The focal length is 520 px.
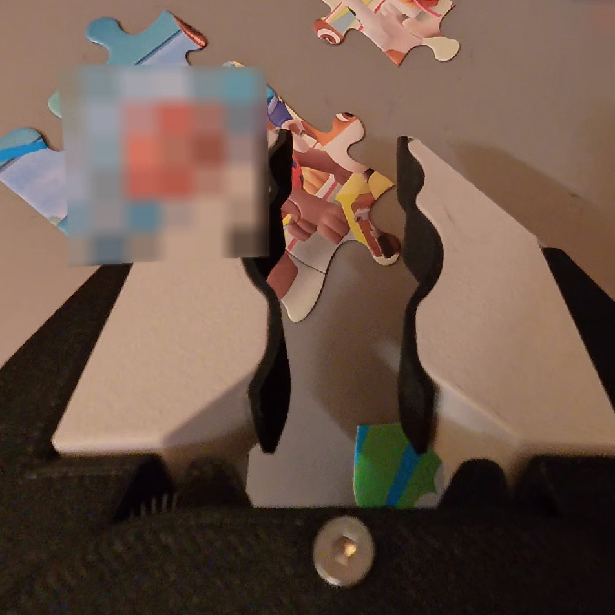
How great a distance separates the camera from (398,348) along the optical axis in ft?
0.614

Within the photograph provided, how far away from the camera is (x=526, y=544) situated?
0.055 m

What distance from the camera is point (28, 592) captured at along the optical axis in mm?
57

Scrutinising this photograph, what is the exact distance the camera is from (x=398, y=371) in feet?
0.610

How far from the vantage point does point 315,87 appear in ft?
0.637

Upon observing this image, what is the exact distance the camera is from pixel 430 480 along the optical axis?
0.183 meters

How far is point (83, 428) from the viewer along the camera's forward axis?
0.072 meters

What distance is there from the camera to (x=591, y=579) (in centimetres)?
5.3
